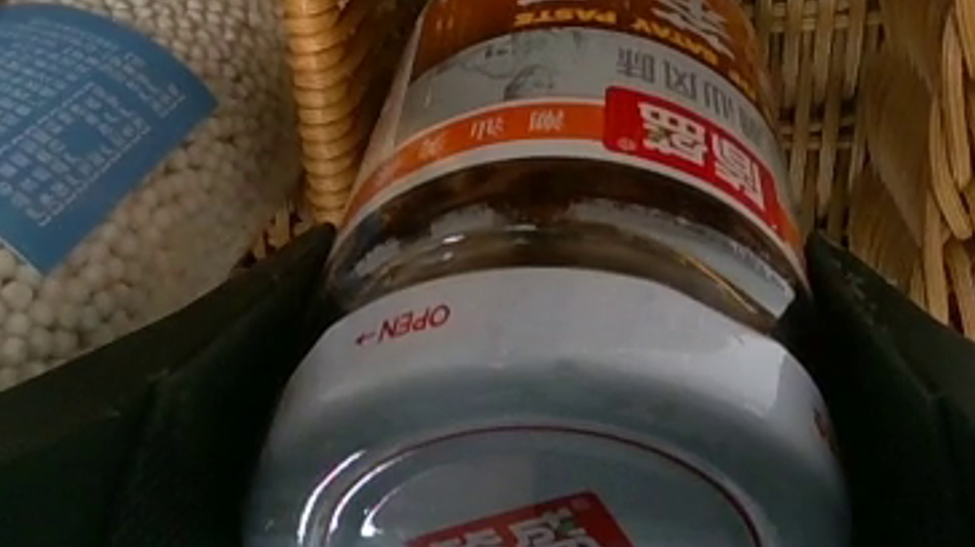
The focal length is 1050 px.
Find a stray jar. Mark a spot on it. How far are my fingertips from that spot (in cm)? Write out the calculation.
Where the fingertips would meet: pixel (572, 250), depth ≈ 14.9 cm
Stray jar: pixel (547, 505), depth ≈ 9.2 cm
Forward = object depth − fingertip depth = 9.2 − 14.9 = -5.7 cm
Right of the fingertips ≈ 0.0 cm
Down from the fingertips ≈ 1.6 cm
Straight-line distance = √(forward² + right² + down²) = √((-5.7)² + 0.0² + 1.6²) = 5.9 cm
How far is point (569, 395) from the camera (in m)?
0.09
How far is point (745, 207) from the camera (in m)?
0.11
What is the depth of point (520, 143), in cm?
11.1
